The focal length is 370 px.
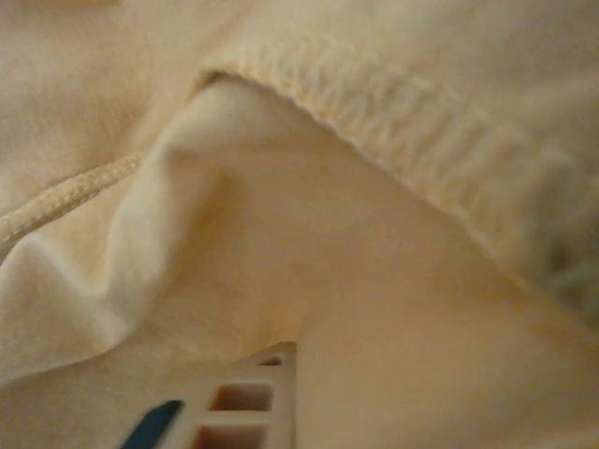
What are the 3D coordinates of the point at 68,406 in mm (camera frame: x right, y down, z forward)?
(-59, 48, 95)

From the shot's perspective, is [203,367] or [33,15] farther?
[33,15]

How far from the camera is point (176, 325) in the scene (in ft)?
0.30

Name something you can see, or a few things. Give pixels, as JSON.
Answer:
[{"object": "shirt", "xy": [373, 234]}]

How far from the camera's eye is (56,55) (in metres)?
0.12

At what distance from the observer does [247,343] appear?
0.301 ft

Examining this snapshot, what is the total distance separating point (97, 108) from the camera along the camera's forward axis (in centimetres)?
11.5

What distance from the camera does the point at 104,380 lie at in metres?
0.10

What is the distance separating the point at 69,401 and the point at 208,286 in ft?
0.16

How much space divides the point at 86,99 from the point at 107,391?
8.8cm

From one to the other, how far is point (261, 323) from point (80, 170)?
0.07 metres

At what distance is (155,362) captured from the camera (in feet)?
0.31

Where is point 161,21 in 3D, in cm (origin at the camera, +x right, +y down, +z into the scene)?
(-4.6, -6.9, 12.4)

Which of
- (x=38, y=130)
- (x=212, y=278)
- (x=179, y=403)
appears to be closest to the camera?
(x=179, y=403)

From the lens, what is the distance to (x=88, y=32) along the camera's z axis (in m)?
0.12

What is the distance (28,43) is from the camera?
0.12 meters

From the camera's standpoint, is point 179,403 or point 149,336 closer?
point 179,403
